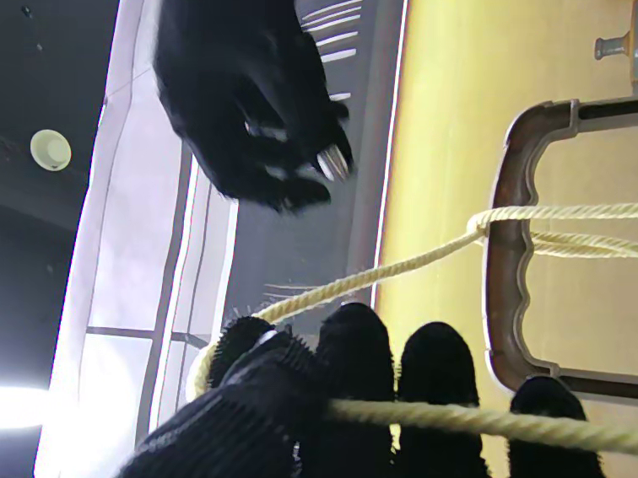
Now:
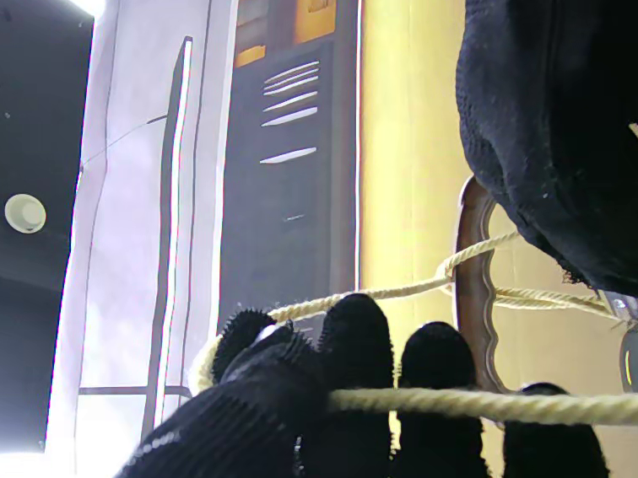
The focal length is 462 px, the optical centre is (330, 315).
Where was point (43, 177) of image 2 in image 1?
[68, 114]
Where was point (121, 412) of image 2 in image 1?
[127, 355]
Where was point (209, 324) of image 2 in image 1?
[221, 273]
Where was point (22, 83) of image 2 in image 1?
[55, 16]
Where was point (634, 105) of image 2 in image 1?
moved
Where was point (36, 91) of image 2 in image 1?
[69, 25]
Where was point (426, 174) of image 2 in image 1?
[465, 133]
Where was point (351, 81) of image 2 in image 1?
[395, 26]
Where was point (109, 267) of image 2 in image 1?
[125, 206]
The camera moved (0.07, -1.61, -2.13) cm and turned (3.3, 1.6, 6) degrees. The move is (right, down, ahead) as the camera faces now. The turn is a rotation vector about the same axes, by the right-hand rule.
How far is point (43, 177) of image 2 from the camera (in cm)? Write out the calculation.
In image 1: (68, 114)
Lens distortion: small
With the camera's turn undone = (68, 114) rotated by (-3.3, -1.6, -6) degrees = (38, 171)
Shift in y = 171 − 177 = -6 px, too small to triangulate
Estimated depth ≈ 184.1 cm
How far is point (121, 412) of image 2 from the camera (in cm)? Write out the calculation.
In image 1: (127, 355)
Lens distortion: small
With the camera's turn undone = (127, 355) rotated by (-3.3, -1.6, -6) degrees = (117, 405)
Shift in y = 405 − 412 = -7 px, too small to triangulate
Estimated depth ≈ 62.6 cm
